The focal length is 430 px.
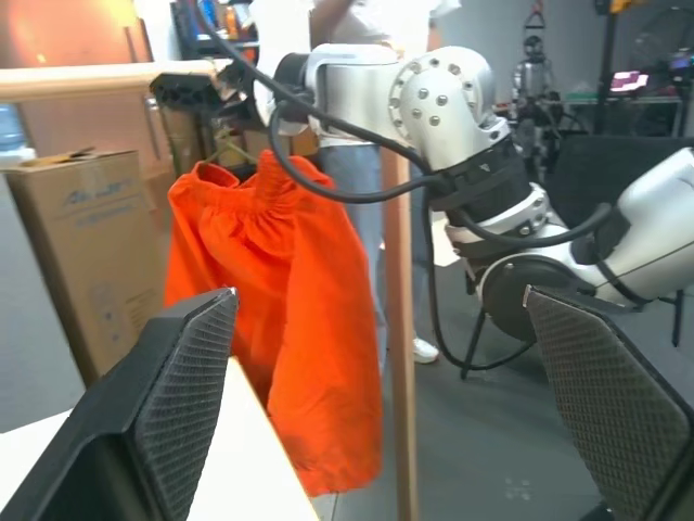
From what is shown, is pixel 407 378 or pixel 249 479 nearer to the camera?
pixel 249 479

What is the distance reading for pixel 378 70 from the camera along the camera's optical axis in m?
0.269

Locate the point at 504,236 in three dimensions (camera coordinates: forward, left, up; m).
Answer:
(0.282, -0.104, 0.018)

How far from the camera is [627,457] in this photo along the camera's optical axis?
7.0 centimetres

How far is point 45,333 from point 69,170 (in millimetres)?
358

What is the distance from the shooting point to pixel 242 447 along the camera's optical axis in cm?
36.3

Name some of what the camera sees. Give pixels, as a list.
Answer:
- shorts (288, 326)
- cardboard box (81, 249)

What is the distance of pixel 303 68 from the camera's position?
287mm

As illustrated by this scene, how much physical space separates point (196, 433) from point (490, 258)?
0.830 feet

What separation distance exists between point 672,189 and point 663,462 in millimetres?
256

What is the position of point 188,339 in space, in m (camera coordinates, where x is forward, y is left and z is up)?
(0.076, 0.028, -0.014)

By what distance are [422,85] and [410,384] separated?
1.741 ft

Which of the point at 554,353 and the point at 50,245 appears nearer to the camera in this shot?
the point at 554,353

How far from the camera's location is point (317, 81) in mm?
281

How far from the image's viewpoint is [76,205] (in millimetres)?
945

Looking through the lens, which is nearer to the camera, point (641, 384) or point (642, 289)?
point (641, 384)

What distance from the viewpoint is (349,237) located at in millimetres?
479

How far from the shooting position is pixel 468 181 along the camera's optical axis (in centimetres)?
27.5
